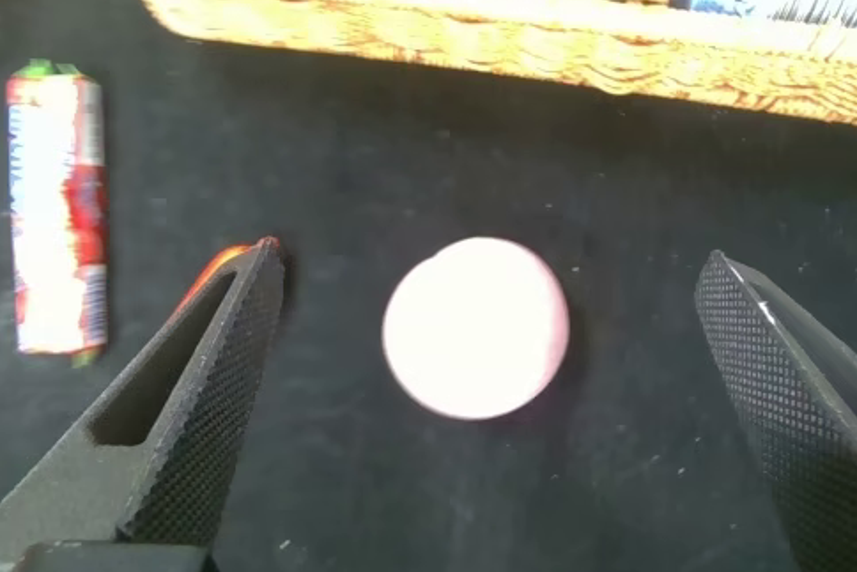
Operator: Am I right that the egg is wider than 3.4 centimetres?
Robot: Yes
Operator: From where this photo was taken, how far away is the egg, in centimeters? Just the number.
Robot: 21.4
